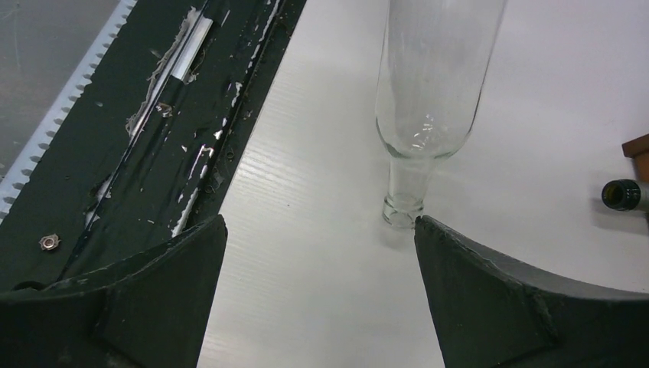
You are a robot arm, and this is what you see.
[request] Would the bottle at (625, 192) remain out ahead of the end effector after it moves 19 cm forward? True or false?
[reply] False
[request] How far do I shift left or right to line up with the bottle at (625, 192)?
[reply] Right 0.267 m
